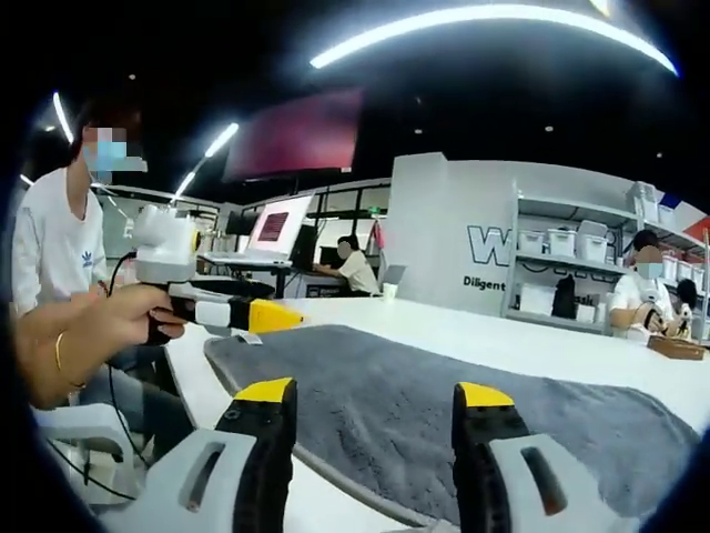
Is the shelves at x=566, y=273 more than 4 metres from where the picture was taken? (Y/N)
N
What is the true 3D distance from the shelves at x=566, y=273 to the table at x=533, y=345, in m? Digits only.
2.33
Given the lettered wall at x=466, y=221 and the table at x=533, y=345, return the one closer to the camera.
table
